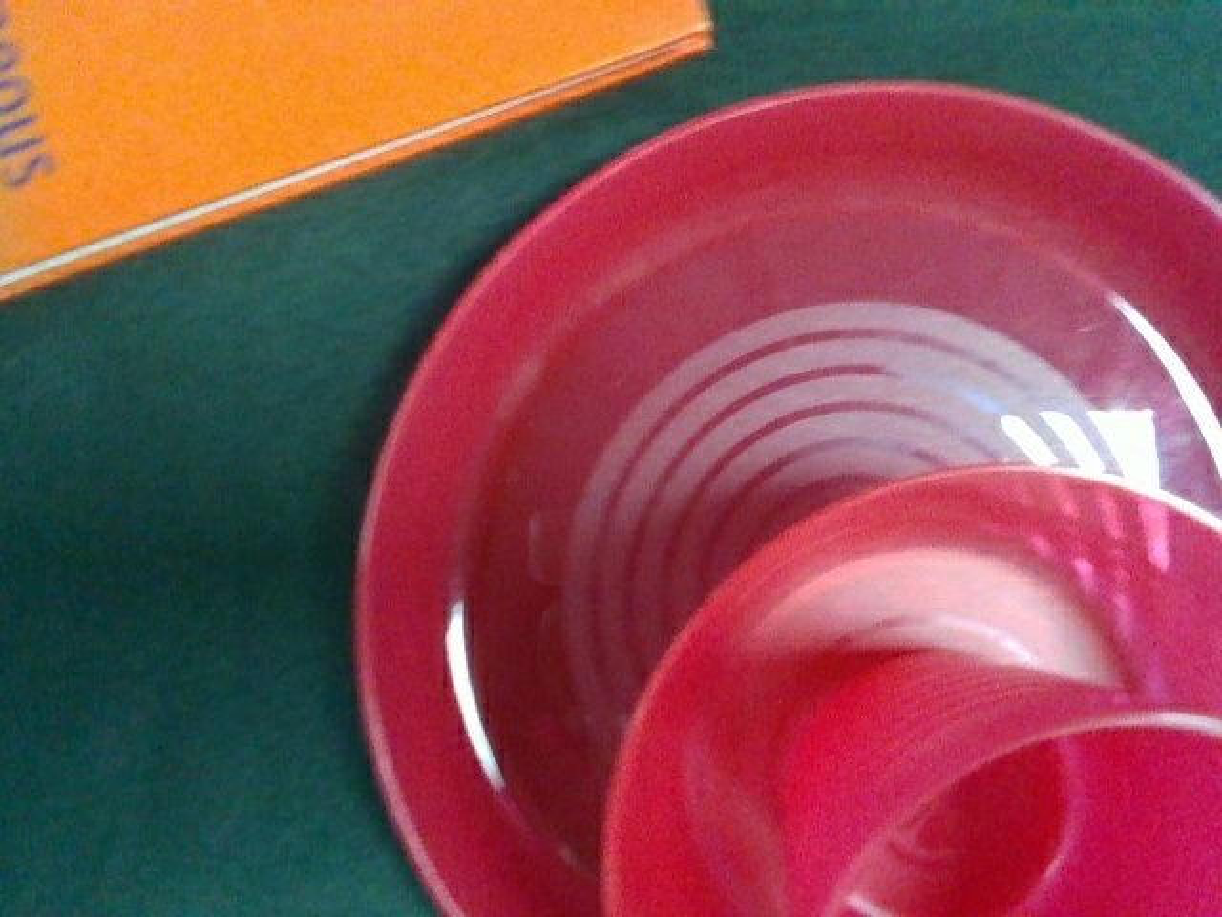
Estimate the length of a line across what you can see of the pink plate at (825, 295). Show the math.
Physical span ~ 17.1 cm
Opposite edges: (361, 696), (1171, 169)
Apparent span = sqrt((1171 - 361)**2 + (696 - 169)**2) = 966 px
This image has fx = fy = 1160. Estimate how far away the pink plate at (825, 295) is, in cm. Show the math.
Distance from the camera = focal length * physical span / apparent span = 1160 * 17.1 / 966 = 20.5 cm
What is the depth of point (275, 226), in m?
0.227
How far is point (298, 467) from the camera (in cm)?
22.7
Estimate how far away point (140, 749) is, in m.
0.227
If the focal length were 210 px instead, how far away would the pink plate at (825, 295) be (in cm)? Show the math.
Distance from the camera = focal length * physical span / apparent span = 210 * 17.1 / 966 = 3.7 cm
